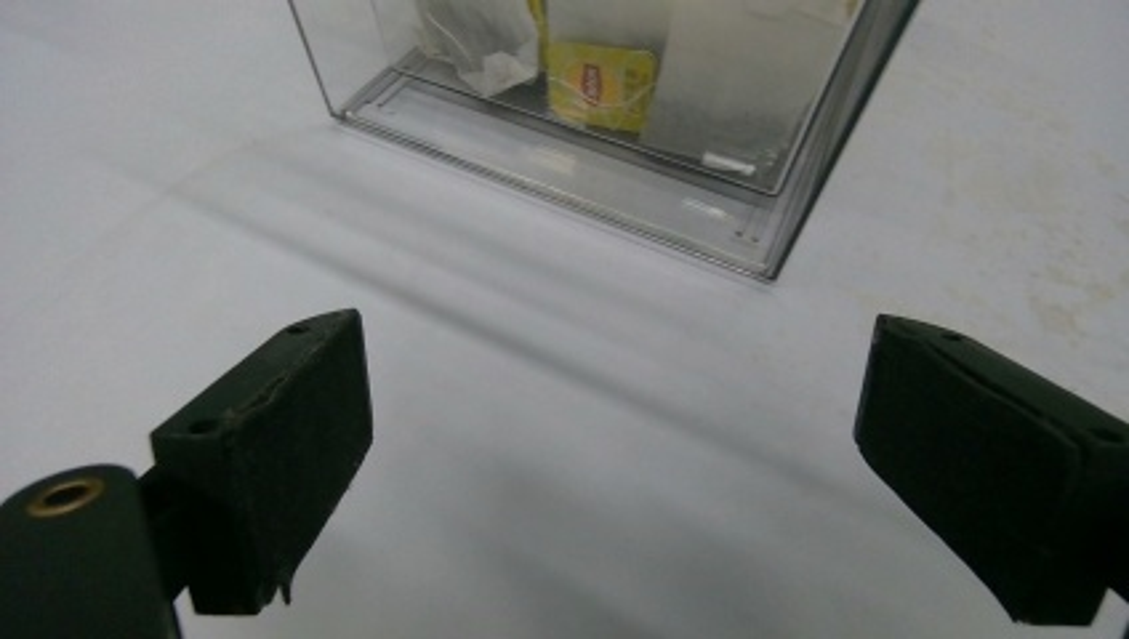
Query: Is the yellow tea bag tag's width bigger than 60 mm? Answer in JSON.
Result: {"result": false}
